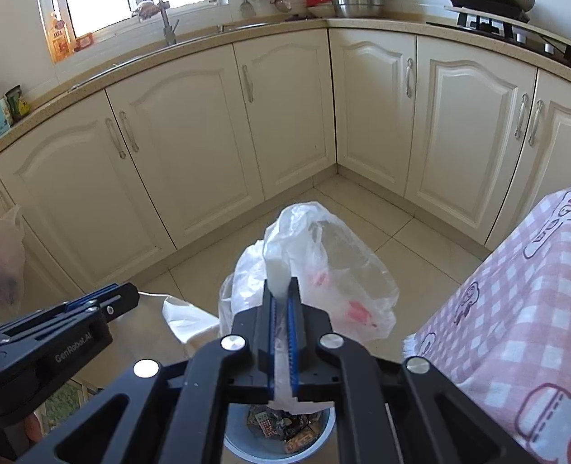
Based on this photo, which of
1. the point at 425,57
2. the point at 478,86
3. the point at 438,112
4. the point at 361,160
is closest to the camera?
the point at 478,86

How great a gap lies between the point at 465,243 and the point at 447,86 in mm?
597

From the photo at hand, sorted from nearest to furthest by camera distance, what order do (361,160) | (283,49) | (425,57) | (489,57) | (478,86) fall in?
(489,57)
(478,86)
(425,57)
(283,49)
(361,160)

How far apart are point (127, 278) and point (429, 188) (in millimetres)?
1228

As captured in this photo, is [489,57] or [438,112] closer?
[489,57]

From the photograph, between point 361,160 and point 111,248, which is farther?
point 361,160

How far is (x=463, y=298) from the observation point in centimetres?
27.9

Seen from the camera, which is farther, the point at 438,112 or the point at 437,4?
the point at 437,4

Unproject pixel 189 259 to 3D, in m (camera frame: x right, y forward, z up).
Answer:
(-0.397, 1.111, -0.118)

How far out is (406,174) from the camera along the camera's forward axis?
40.62 inches

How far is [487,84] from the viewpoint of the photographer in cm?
55.8

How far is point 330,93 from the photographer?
3.573 feet

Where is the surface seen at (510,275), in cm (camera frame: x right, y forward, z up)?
(19.9, 18.5, -4.2)

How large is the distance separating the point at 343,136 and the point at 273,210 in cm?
47.7

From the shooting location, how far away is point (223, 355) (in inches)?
2.82

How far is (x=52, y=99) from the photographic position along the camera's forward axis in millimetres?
828

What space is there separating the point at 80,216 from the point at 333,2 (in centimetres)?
148.3

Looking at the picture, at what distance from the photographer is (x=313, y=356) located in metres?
0.076

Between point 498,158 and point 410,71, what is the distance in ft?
1.325

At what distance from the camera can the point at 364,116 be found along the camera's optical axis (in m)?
1.044

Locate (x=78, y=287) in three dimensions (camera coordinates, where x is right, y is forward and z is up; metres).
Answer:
(-0.788, 0.835, -0.224)

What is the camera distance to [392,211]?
116.9cm

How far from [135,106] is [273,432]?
971 millimetres
